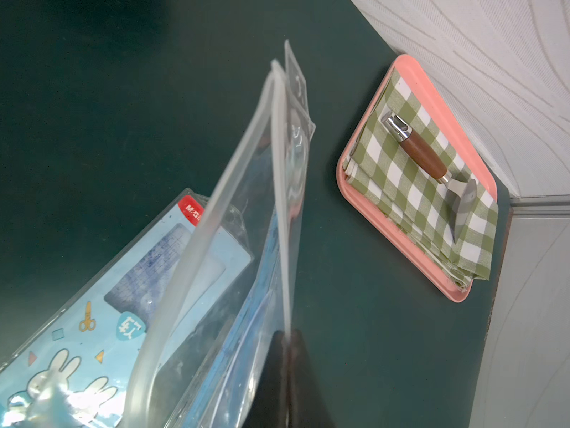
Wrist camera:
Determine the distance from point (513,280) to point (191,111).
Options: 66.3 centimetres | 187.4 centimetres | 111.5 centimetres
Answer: 66.3 centimetres
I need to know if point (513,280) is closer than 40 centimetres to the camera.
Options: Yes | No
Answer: No
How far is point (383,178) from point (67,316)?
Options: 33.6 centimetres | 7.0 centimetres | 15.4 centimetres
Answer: 33.6 centimetres
